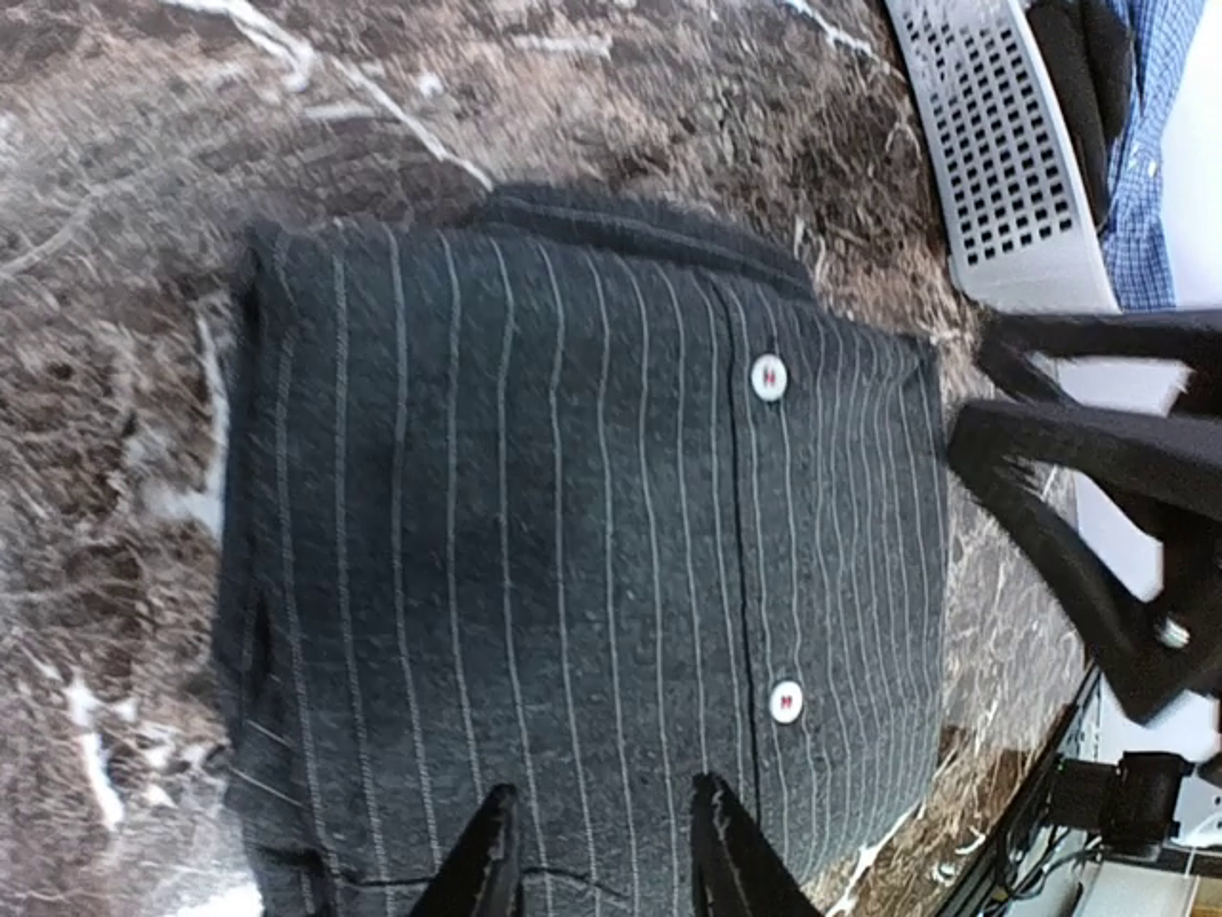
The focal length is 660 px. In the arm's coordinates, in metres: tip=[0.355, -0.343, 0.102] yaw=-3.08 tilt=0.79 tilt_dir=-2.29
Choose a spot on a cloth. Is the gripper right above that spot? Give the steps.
Cloth: at (537, 554)
Going straight down, the gripper lands at: (487, 739)
Offset right in the image ≈ 0.012 m
Offset up in the image ≈ 0.039 m
Image right, in the arm's axes = (cos(yaw), sin(yaw)) = (cos(-3.08), sin(-3.08)) = (-0.998, -0.062)
Image up, in the arm's axes = (-sin(yaw), cos(yaw)) = (0.062, -0.998)
Move = offset right × image right + offset up × image up = 0.012 × (-0.998, -0.062) + 0.039 × (0.062, -0.998) = (-0.010, -0.040) m
New position = tip + move = (0.355, -0.343) + (-0.010, -0.040) = (0.345, -0.383) m
Distance to move = √((-0.010)² + (-0.040)²) = 0.041 m
Lined up (within 0.02 m)? 0.041 ≥ 0.02, so no
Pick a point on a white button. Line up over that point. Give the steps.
White button: at (770, 377)
Going straight down, the gripper lands at: (487, 739)
Offset right in the image ≈ 0.078 m
Offset up in the image ≈ 0.084 m
Image right, in the arm's axes = (cos(yaw), sin(yaw)) = (cos(-3.08), sin(-3.08)) = (-0.998, -0.062)
Image up, in the arm's axes = (-sin(yaw), cos(yaw)) = (0.062, -0.998)
Move = offset right × image right + offset up × image up = 0.078 × (-0.998, -0.062) + 0.084 × (0.062, -0.998) = (-0.073, -0.089) m
New position = tip + move = (0.355, -0.343) + (-0.073, -0.089) = (0.282, -0.432) m
Distance to move = √((-0.073)² + (-0.089)²) = 0.115 m
Lined up already (within 0.02 m)? 0.115 ≥ 0.02, so no
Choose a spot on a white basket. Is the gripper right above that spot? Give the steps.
White basket: at (1024, 247)
Going straight down, the gripper lands at: (487, 739)
Offset right in the image ≈ 0.300 m
Offset up in the image ≈ 0.191 m
Image right, in the arm's axes = (cos(yaw), sin(yaw)) = (cos(-3.08), sin(-3.08)) = (-0.998, -0.062)
Image up, in the arm's axes = (-sin(yaw), cos(yaw)) = (0.062, -0.998)
Move = offset right × image right + offset up × image up = 0.300 × (-0.998, -0.062) + 0.191 × (0.062, -0.998) = (-0.288, -0.209) m
New position = tip + move = (0.355, -0.343) + (-0.288, -0.209) = (0.067, -0.552) m
Distance to move = √((-0.288)² + (-0.209)²) = 0.356 m
Lined up (within 0.02 m)? 0.356 ≥ 0.02, so no
